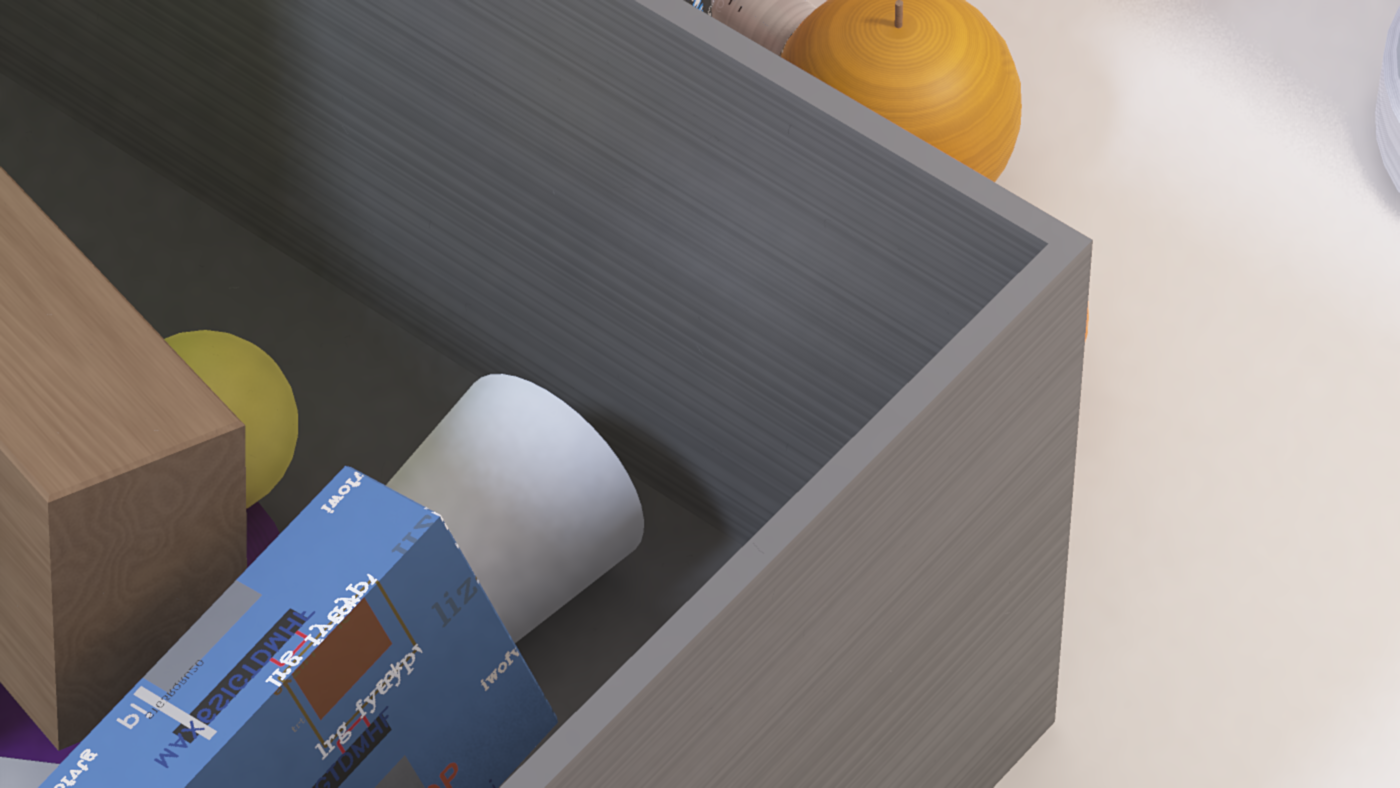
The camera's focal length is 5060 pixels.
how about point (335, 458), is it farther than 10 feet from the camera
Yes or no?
no
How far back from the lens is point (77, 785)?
4.2 feet
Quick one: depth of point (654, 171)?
4.8 feet
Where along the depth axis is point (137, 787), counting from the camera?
4.2 feet
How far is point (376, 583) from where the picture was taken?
4.2 feet
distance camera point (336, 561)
4.3 feet
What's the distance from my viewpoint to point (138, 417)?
4.3 feet
